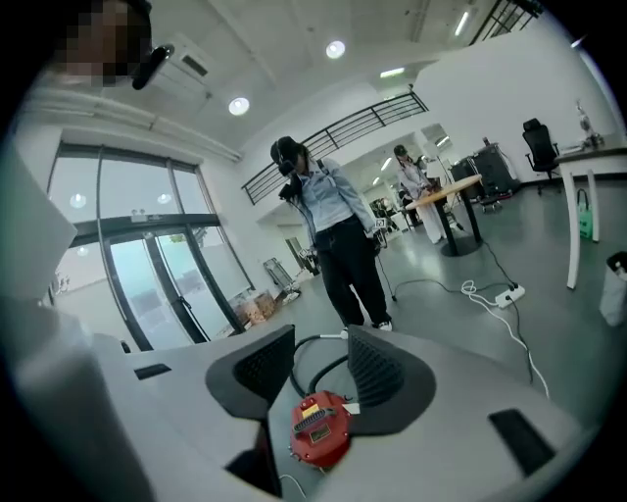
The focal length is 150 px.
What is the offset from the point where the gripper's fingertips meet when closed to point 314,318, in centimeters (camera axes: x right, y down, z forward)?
(-3.6, 84.0, 189.7)

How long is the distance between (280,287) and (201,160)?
4.41m

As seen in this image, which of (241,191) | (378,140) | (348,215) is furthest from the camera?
(241,191)

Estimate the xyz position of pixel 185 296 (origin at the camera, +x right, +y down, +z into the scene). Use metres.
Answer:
(-2.341, 0.739, 2.070)

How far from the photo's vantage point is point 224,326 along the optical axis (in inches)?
99.33

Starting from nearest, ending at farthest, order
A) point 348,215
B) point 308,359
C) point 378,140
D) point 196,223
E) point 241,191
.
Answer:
point 348,215 < point 308,359 < point 196,223 < point 378,140 < point 241,191

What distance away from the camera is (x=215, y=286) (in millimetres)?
2618

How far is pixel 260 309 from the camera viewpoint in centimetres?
289.5

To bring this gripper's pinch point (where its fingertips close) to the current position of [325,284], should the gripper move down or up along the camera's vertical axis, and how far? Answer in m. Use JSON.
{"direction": "down", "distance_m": 0.178}

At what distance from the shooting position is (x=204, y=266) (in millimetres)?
2590

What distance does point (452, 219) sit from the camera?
2.63 meters

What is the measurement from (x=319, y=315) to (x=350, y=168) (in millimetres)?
4171

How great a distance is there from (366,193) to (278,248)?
453.7cm

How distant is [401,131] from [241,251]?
213.90 inches

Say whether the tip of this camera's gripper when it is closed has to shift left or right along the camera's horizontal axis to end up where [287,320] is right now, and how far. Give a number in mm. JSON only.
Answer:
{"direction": "left", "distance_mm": 508}

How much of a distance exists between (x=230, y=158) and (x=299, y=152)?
5.09 meters

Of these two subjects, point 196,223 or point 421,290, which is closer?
point 421,290

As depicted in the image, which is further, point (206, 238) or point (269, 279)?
point (269, 279)

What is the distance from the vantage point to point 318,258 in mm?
1132

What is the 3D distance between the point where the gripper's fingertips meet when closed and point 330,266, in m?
0.98

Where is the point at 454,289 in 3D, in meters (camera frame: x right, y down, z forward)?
(1.194, 0.306, 1.020)

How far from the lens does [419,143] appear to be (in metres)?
3.13

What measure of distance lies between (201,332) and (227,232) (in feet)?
8.04

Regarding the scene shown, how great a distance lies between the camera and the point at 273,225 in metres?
5.48

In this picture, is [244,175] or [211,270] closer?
[211,270]

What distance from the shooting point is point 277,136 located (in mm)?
3932

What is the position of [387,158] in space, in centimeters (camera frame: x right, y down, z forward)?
(241.9, -336.5, 438.6)
